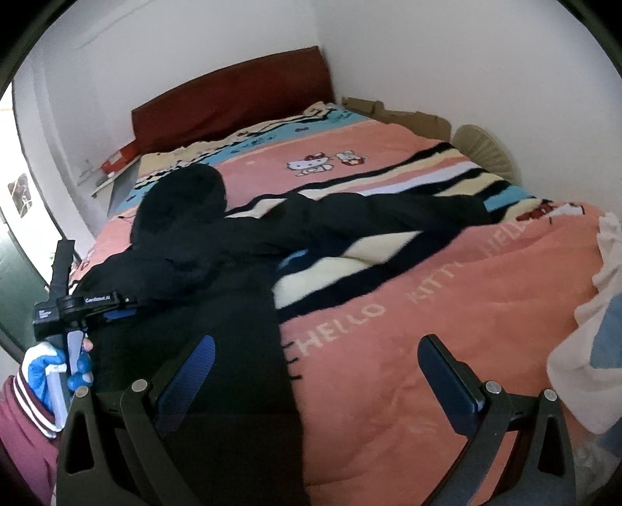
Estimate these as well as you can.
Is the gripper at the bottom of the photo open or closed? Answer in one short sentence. The gripper is open.
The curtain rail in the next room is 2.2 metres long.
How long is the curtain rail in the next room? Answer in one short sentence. The curtain rail is 2.2 metres long.
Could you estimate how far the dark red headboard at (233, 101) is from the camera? 50.1 inches
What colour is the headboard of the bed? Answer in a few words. Dark reddish brown
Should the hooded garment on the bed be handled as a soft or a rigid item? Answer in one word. Soft
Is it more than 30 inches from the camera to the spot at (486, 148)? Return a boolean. false
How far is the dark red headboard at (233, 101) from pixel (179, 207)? 45.5 inches
